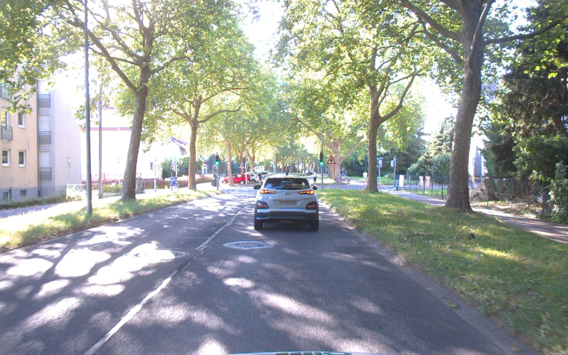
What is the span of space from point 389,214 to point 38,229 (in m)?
10.3

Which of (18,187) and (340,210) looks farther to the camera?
(18,187)

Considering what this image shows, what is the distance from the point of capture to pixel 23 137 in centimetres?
3532

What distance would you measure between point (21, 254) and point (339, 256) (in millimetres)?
6149

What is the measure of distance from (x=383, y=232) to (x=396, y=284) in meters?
5.13

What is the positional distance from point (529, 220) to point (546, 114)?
726cm

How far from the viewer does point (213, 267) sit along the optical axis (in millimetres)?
8010

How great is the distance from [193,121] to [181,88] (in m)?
10.6

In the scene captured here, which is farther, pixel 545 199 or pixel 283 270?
pixel 545 199

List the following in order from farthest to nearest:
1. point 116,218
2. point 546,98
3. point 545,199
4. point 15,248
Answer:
point 546,98, point 545,199, point 116,218, point 15,248

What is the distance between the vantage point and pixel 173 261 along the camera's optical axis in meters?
8.56

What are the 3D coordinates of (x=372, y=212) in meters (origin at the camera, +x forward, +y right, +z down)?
(16.79, 2.95, 1.28)

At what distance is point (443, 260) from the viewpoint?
779cm

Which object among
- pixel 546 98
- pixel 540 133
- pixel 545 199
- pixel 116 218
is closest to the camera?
pixel 116 218

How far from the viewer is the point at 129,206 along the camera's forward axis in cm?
2041

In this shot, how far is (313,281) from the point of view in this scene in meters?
6.96

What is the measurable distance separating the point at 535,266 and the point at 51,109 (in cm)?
3786

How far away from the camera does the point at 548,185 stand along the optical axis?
61.7 feet

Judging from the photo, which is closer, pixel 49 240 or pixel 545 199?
pixel 49 240

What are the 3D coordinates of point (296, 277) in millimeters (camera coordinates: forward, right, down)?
(7229, 126, 1489)

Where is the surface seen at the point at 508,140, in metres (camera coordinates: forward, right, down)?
(32.89, 15.17, -2.27)

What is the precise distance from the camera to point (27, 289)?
21.1ft

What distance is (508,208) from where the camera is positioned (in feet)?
76.9
